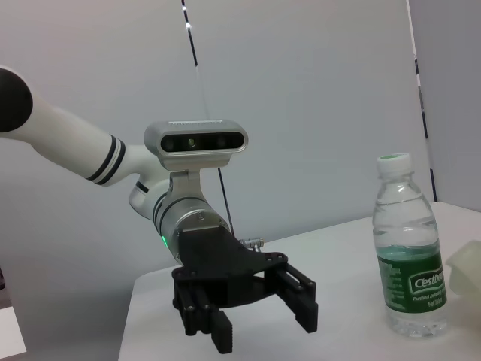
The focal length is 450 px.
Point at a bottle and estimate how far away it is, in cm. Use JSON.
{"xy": [406, 241], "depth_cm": 43.9}
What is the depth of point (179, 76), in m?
0.840
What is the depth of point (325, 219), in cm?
91.4
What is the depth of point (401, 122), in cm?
89.5
